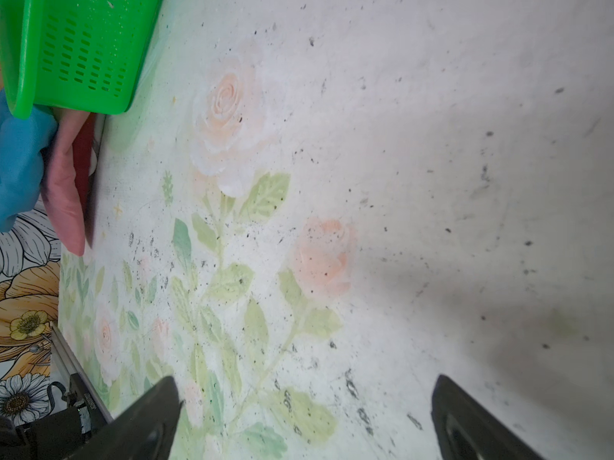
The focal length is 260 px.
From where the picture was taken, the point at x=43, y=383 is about 580 millimeters away.
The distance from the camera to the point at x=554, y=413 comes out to 92 millimeters.
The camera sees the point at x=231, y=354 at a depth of 201 millimeters.
